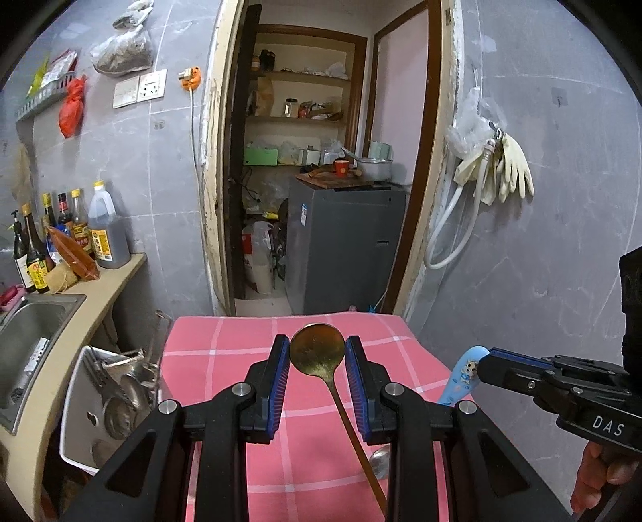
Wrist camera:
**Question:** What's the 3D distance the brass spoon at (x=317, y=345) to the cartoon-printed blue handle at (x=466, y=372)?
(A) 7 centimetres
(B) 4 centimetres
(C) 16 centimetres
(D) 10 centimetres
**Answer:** (D)

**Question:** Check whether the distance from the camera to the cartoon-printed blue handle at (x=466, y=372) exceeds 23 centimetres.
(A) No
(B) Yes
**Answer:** (A)

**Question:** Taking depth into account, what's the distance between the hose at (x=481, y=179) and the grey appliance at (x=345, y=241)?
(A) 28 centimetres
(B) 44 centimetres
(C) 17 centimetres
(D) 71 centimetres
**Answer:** (D)

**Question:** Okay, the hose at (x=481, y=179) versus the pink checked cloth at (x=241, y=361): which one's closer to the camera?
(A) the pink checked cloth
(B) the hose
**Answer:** (A)

